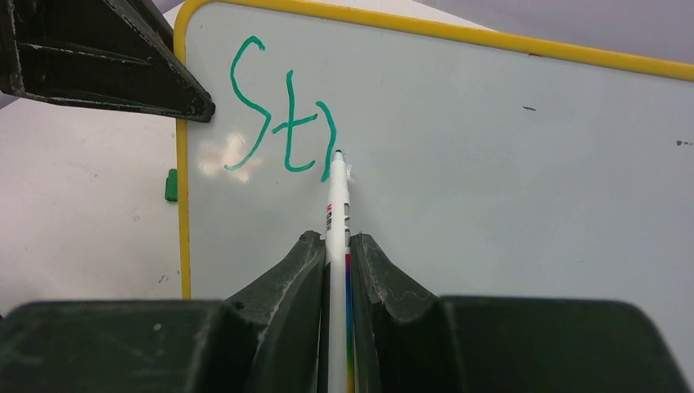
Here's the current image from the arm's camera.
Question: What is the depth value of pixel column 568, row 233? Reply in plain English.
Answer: I'd estimate 17.8 cm.

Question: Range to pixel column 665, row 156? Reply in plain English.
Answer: I'd say 15.7 cm.

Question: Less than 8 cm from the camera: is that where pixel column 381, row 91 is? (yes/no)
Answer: no

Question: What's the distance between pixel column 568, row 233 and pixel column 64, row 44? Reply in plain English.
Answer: Best guess: 25.6 cm.

